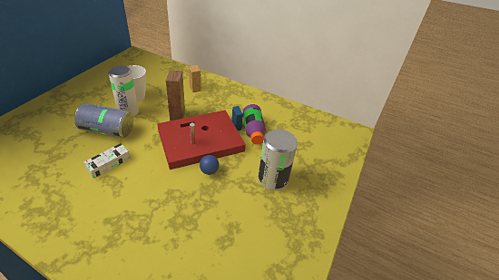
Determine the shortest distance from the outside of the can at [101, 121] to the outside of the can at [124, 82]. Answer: 1.7 centimetres
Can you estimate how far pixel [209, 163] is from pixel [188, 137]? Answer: 11.1 centimetres
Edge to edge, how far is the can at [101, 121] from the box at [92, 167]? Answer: 2.6 centimetres
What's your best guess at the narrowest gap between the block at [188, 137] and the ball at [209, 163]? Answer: 1.0 centimetres
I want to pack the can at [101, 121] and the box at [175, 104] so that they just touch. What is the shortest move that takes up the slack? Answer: 8.9 centimetres
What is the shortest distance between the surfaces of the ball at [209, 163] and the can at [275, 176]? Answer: 8.7 centimetres
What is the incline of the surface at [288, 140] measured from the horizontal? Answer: 0 deg
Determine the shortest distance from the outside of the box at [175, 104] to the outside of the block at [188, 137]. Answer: 1.1 centimetres
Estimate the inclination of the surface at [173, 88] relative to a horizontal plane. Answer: 90 deg
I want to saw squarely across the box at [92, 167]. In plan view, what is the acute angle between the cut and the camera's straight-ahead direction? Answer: 47 deg
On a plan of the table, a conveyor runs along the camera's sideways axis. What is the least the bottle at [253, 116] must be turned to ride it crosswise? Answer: 11 deg
